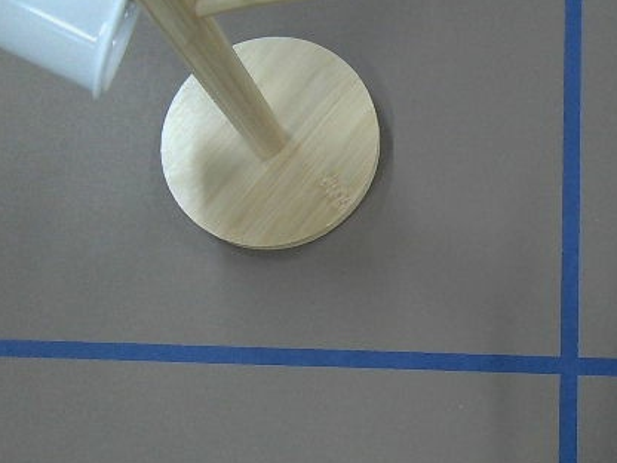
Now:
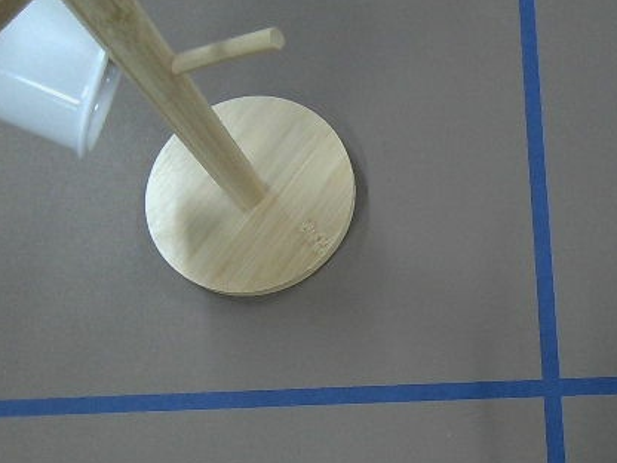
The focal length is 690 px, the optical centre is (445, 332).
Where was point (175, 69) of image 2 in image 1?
[199, 10]
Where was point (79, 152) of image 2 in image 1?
[94, 89]
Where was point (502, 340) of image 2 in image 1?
[521, 313]
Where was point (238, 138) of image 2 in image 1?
[260, 82]
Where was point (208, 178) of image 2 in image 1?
[227, 123]
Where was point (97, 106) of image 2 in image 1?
[114, 43]
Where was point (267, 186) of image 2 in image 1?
[289, 135]
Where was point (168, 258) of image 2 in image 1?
[182, 205]
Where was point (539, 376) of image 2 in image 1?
[556, 352]
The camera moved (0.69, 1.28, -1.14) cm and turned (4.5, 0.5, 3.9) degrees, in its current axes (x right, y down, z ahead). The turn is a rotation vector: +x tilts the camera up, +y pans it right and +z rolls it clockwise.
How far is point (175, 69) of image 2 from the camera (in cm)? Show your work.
In image 1: (199, 10)
Lens distortion: small
With the camera's turn undone = (199, 10) rotated by (-4.5, -0.5, -3.9) degrees = (181, 90)
Parallax in y = 90 − 69 = 21 px
Pixels from centre = 90 − 332 = -242 px
Depth = (focal length × move down − pixels from centre × move ahead) / parallax = (690 × 1.28 − (-242) × (-1.14)) / 21 = (883.2 − 275.88) / 21 = 607.32 / 21 = 28.9 cm
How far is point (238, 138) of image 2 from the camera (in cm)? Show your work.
In image 1: (260, 82)
Lens distortion: small
With the camera's turn undone = (260, 82) rotated by (-4.5, -0.5, -3.9) degrees = (244, 154)
Parallax in y = 154 − 138 = 16 px
Pixels from centre = 154 − 332 = -178 px
Depth = (focal length × move down − pixels from centre × move ahead) / parallax = (690 × 1.28 − (-178) × (-1.14)) / 16 = (883.2 − 202.92) / 16 = 680.28 / 16 = 42.5 cm
